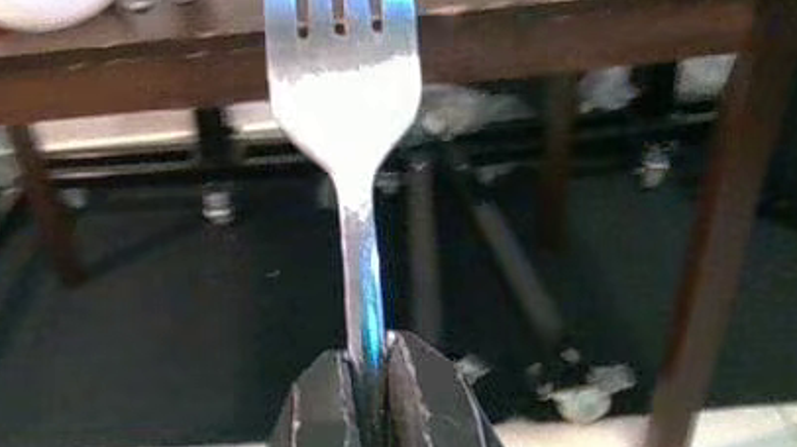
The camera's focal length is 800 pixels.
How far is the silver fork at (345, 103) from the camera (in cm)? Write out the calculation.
Physical size: about 2.4 cm
Endpoints: (271, 108), (418, 100)
Apparent size = sqrt((418 - 271)^2 + (108 - 100)^2) = 147 px
Depth = focal length * physical size / apparent size = 800 * 2.4 / 147 = 13.1 cm
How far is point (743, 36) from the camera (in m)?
0.650
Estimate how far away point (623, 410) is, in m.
1.095
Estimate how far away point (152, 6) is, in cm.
72.4
